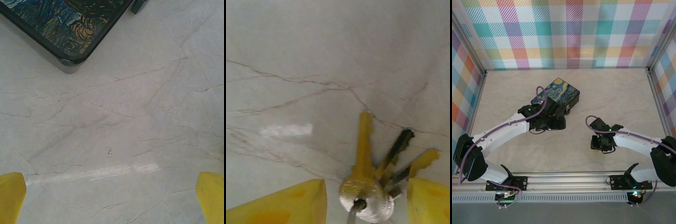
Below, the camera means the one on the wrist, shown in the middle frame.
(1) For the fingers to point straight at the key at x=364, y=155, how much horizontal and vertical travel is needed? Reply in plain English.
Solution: The offset is 0 centimetres to the left and 1 centimetre up.
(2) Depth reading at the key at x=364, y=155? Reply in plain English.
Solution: Somewhere near 9 centimetres.
